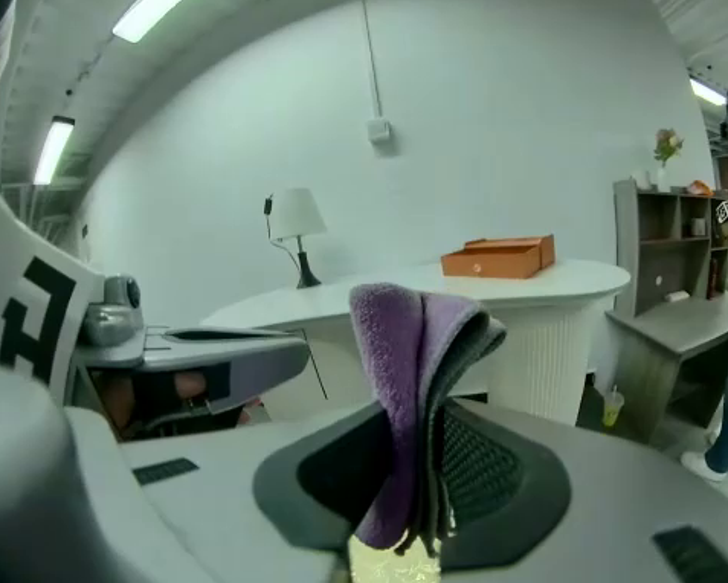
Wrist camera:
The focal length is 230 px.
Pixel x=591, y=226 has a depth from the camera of 654 mm.
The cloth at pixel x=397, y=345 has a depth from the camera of 96 mm.
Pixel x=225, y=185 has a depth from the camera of 1118 mm.
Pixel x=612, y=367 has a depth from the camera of 694 mm.
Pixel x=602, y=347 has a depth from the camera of 745 mm.
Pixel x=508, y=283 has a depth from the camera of 422 mm.
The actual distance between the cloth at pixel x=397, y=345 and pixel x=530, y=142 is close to 1044 mm.
